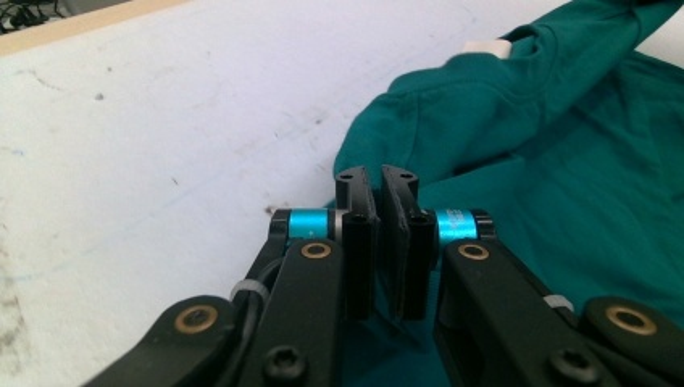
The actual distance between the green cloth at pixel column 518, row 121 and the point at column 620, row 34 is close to 0.114 meters.
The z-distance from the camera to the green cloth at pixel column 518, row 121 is 0.197 meters.
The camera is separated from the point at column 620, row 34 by 0.232 meters.
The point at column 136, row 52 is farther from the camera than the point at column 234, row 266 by 0.106 meters.
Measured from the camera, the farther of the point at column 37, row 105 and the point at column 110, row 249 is the point at column 37, row 105.
